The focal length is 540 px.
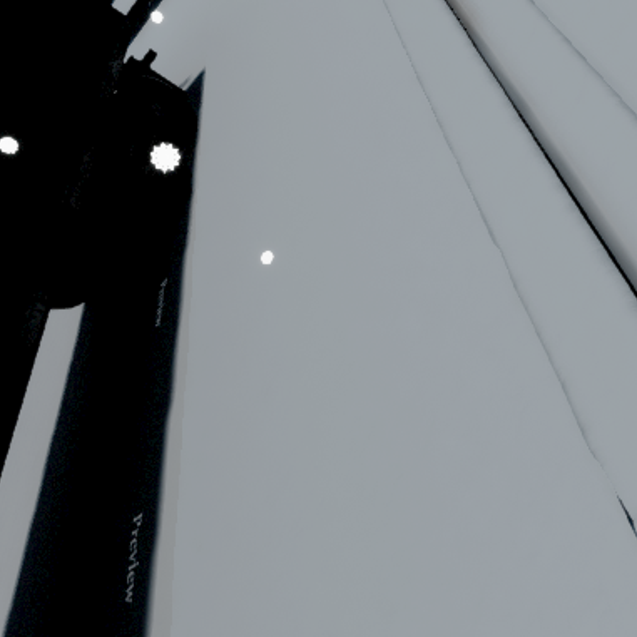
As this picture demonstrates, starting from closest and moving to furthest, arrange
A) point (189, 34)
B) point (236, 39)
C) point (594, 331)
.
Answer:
1. point (594, 331)
2. point (236, 39)
3. point (189, 34)

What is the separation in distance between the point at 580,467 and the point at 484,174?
4.44ft

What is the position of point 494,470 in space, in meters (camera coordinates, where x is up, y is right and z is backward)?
(-0.55, 0.65, -1.97)

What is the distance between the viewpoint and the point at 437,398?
7.41 ft

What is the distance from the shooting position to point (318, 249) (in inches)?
132

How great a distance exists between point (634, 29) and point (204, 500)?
345 cm

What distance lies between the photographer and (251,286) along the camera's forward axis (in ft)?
12.5

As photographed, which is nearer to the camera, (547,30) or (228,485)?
(547,30)

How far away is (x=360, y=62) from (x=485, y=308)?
245cm

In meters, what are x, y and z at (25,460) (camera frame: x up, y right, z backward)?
(-1.76, -3.68, -7.71)

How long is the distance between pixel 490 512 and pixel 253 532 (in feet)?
4.59

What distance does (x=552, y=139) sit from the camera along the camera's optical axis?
2.42 m

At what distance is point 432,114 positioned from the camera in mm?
2909

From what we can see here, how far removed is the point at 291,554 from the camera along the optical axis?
264 centimetres

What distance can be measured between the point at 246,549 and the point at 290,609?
446 millimetres

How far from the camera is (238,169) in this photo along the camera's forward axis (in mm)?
4708

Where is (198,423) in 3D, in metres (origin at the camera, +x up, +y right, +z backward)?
(-0.66, -0.75, -3.70)

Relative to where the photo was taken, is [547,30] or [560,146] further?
[547,30]

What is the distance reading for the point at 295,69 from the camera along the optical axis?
4.58m

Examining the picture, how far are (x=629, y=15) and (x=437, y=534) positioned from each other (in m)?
2.60

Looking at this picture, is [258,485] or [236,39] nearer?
[258,485]

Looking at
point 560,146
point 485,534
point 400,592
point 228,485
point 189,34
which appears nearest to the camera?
point 485,534

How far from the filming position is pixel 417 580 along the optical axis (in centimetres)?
207
